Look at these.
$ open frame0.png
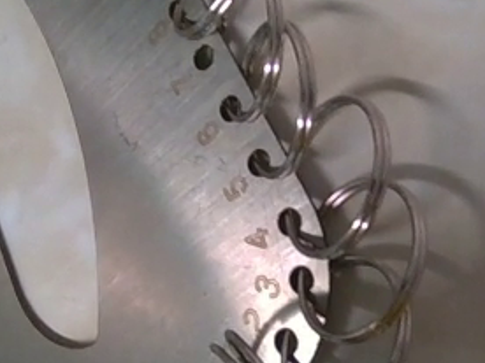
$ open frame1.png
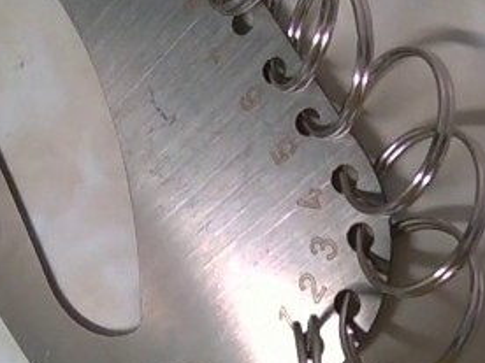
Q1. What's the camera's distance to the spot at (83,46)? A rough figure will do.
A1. about 13 centimeters

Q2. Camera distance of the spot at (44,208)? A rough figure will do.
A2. about 13 centimeters

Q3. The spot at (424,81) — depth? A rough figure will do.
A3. about 9 centimeters

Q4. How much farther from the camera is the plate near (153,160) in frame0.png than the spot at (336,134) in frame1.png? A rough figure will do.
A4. 2 centimeters

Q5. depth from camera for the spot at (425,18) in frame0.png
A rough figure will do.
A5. about 9 centimeters

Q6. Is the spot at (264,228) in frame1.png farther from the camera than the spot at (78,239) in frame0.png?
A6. no

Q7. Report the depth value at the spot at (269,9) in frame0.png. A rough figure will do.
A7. about 11 centimeters

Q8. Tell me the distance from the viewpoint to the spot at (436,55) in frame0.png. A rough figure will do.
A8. about 9 centimeters

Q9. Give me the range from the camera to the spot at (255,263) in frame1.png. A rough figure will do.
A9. about 10 centimeters

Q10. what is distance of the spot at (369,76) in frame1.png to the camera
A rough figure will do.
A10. about 10 centimeters

